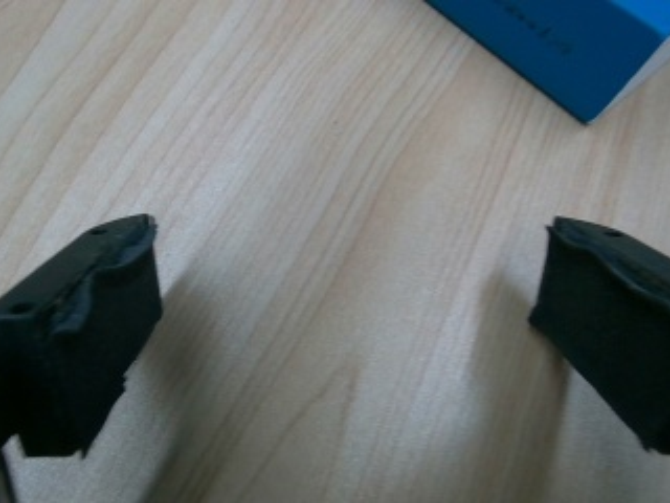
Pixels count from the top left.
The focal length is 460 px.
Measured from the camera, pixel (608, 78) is 0.114 metres away.
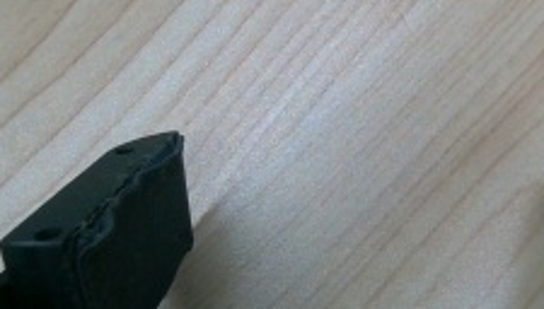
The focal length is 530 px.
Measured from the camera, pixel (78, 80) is 0.130 metres away.
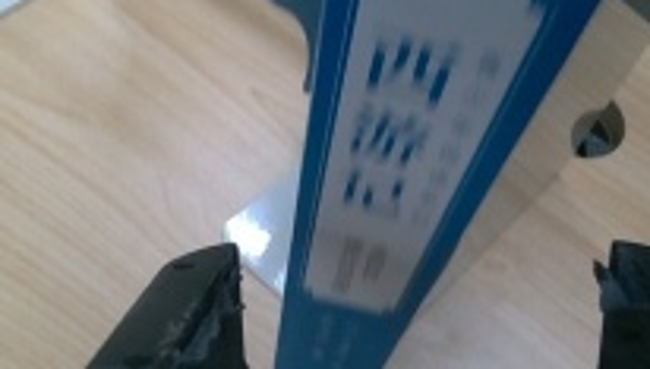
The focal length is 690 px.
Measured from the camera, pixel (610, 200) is 0.310 metres away.
